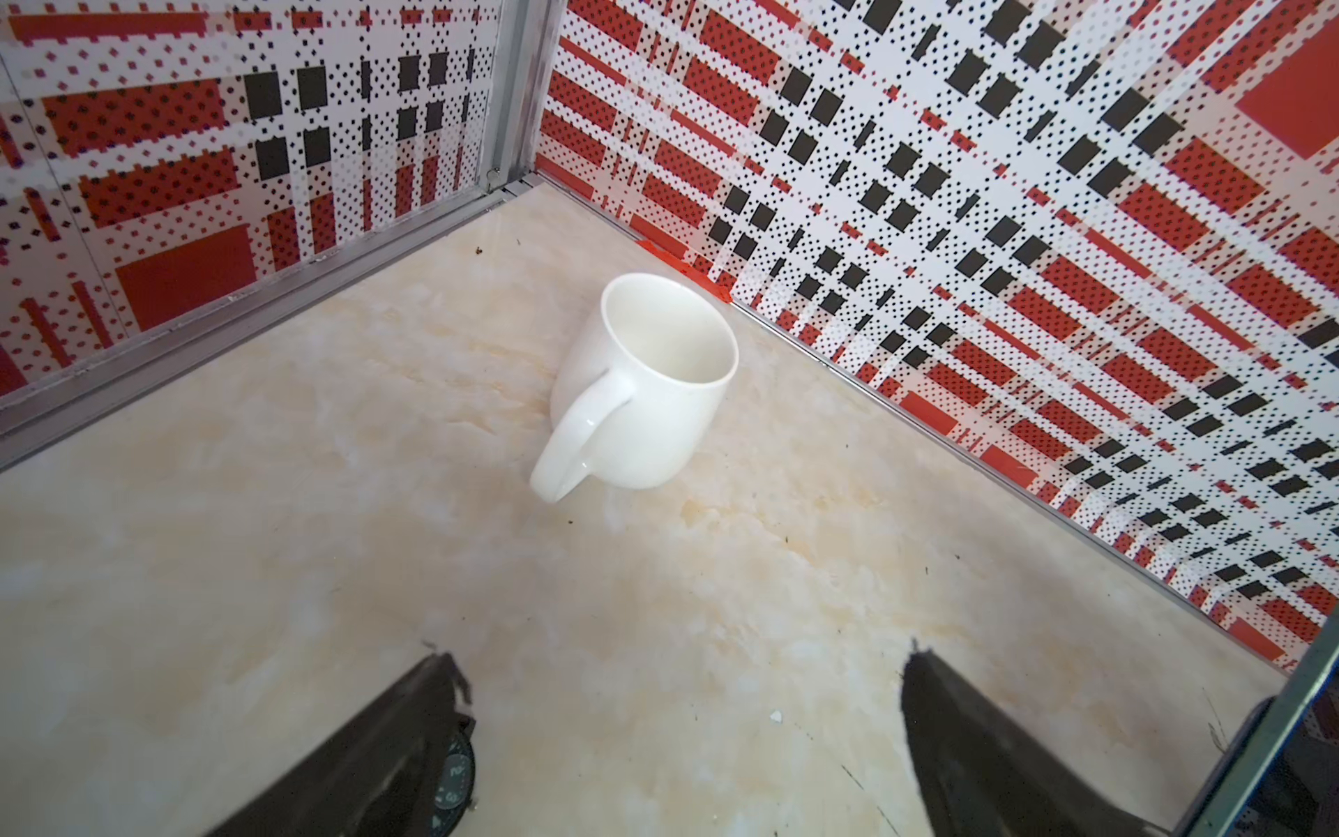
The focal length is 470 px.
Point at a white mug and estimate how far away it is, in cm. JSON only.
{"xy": [616, 396], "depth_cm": 21.8}
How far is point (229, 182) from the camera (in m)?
0.262
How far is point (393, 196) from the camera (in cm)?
38.6
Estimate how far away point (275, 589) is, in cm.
18.4
